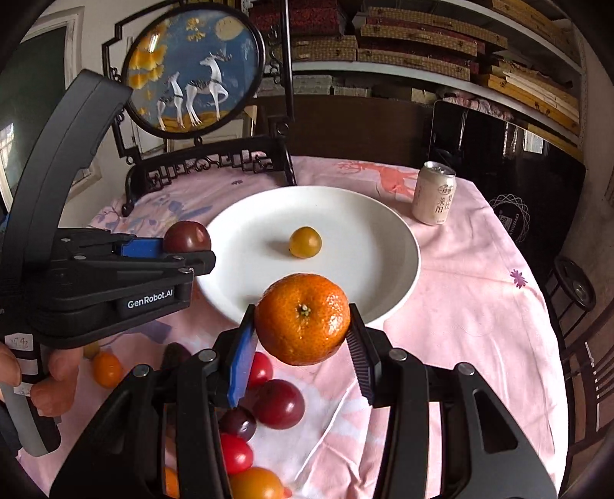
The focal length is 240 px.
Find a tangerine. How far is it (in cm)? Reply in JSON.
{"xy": [302, 319], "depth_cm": 9.7}
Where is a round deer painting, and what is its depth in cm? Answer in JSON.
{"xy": [194, 73], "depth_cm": 32.6}
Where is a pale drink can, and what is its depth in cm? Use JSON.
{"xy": [434, 194], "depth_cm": 30.7}
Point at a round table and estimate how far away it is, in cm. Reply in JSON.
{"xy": [480, 292], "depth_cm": 22.5}
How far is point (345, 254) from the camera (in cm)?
28.6
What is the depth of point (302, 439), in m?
0.14
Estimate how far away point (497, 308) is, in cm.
20.3
